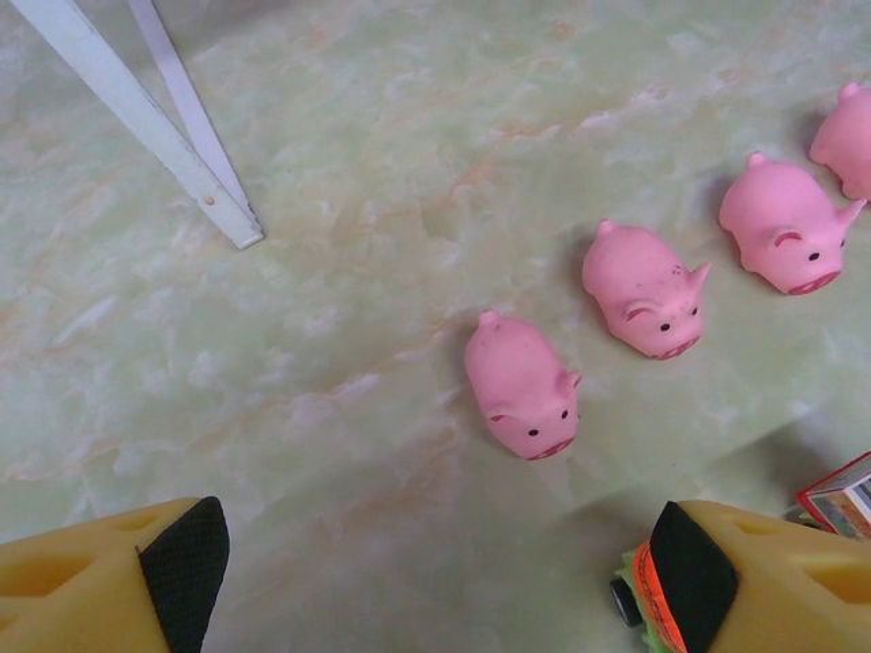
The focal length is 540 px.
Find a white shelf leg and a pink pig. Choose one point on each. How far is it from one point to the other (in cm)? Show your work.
White shelf leg: at (61, 23), depth ≈ 13.2 cm
Pink pig: at (521, 384), depth ≈ 16.5 cm
Offset across the image ≈ 15.1 cm
Depth offset = 16.5 - 13.2 = 3.3 cm
Total distance = √(offset across the image² + depth offset²) = √(15.1² + 3.3²) = 15.5 cm
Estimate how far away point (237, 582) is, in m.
0.18
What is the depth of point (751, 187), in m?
0.18
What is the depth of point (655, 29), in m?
0.25
